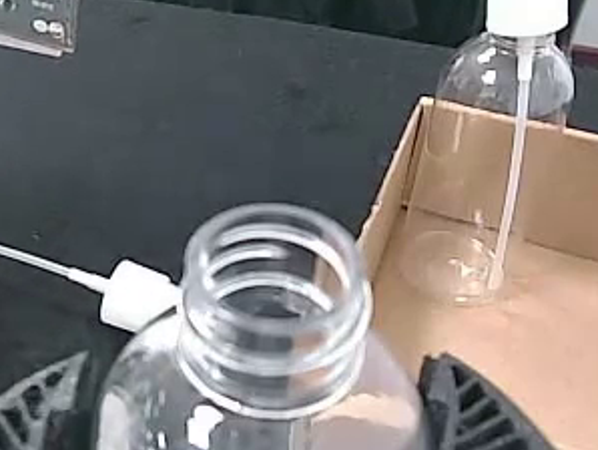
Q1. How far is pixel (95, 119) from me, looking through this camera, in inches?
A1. 16.3 inches

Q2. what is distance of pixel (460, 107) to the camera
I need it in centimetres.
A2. 30.5 centimetres

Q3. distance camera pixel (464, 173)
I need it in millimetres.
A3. 322 millimetres

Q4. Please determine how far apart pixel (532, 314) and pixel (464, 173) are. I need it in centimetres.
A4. 6.3 centimetres

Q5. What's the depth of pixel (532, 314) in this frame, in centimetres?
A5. 34.8 centimetres

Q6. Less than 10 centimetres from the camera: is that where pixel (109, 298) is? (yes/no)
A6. no

